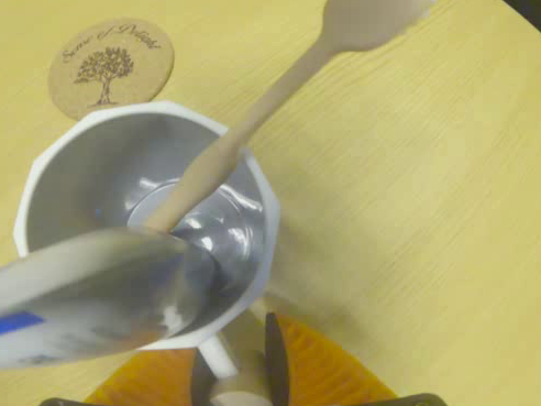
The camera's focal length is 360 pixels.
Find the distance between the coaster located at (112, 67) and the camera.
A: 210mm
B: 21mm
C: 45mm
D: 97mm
A
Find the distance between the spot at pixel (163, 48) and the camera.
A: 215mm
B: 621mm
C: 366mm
A
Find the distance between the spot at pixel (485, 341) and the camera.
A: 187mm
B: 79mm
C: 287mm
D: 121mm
A
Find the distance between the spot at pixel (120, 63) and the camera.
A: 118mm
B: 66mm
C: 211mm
C
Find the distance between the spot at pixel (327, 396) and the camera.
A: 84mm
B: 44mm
A
